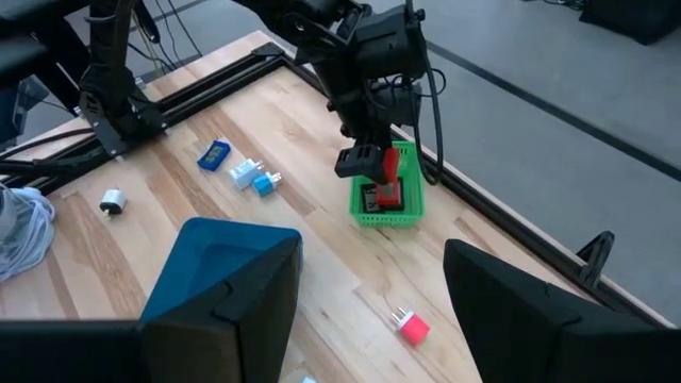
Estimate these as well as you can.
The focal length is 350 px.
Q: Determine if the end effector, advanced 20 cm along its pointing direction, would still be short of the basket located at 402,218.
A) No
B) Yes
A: B)
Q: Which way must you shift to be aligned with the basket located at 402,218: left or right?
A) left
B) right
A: B)
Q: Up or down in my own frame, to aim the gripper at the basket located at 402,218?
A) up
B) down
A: B)
